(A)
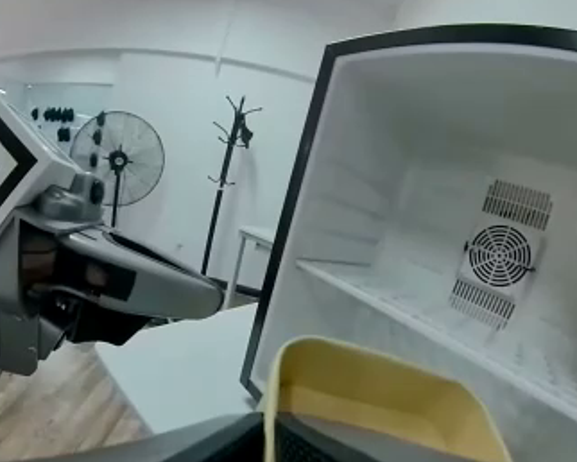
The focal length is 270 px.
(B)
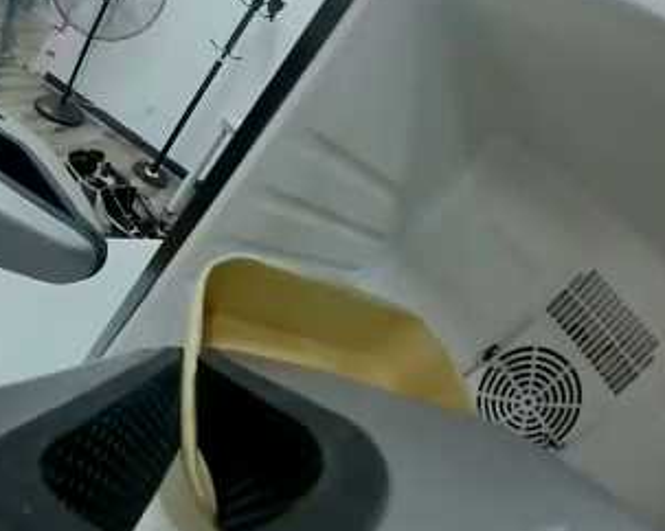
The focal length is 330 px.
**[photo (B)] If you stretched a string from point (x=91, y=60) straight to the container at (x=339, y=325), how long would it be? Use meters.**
Approx. 2.77 metres.

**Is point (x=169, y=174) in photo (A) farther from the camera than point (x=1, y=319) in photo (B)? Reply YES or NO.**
YES.

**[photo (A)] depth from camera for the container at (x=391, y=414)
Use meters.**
Approx. 0.15 metres.

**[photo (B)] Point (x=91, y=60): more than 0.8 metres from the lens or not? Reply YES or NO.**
YES.

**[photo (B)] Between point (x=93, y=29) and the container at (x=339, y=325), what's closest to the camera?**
The container at (x=339, y=325).

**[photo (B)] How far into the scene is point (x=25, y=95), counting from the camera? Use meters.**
Approx. 1.39 metres.

